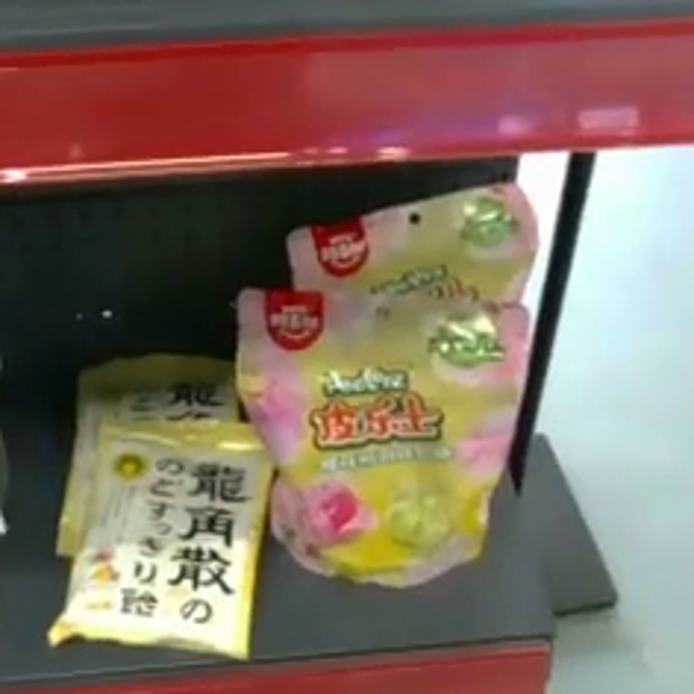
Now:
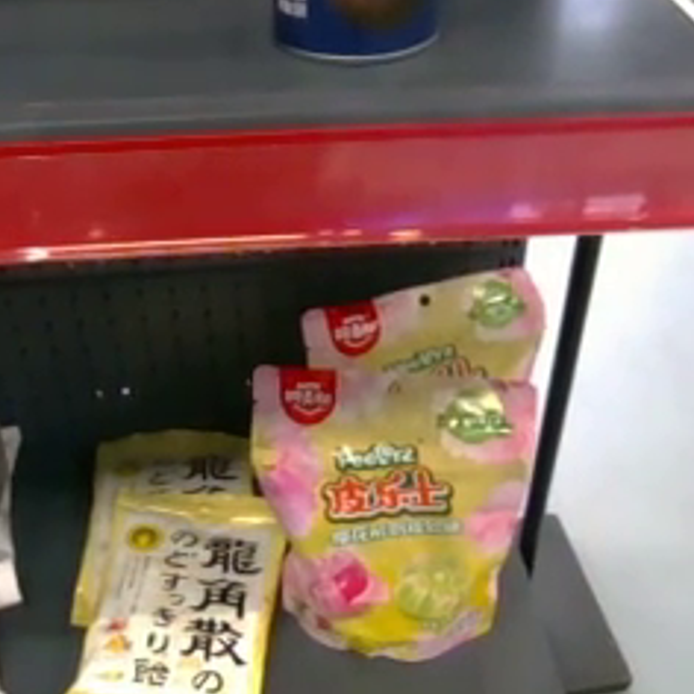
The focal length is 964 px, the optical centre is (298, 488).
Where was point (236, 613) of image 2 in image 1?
[224, 541]
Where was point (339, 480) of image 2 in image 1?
[327, 407]
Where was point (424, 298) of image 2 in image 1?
[414, 216]
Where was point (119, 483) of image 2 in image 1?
[102, 410]
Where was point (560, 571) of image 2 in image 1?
[548, 491]
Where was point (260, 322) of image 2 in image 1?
[244, 241]
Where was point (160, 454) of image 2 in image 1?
[143, 379]
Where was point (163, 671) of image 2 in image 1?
[151, 601]
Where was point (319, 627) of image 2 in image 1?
[307, 555]
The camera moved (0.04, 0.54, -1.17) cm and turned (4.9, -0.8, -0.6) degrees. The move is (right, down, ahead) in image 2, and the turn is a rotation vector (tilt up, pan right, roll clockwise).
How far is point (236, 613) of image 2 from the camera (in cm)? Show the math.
In image 1: (224, 541)
Lens distortion: small
With the camera's turn undone = (224, 541) rotated by (-4.9, 0.8, 0.6) degrees = (236, 623)
Disparity in y = 623 - 613 = 10 px
Pixels from centre = 623 - 488 = 135 px
Depth = (focal length * move down - pixels from centre * move ahead) / disparity = (964 * 0.54 - 135 * (-1.17)) / 10 = (520.56 - (-157.95)) / 10 = 678.51 / 10 = 67.9 cm
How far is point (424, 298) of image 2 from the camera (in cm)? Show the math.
In image 1: (414, 216)
Lens distortion: small
With the camera's turn undone = (414, 216) rotated by (-4.9, 0.8, 0.6) degrees = (428, 304)
Disparity in y = 304 - 298 = 6 px, too small to triangulate
Depth: about 63.8 cm
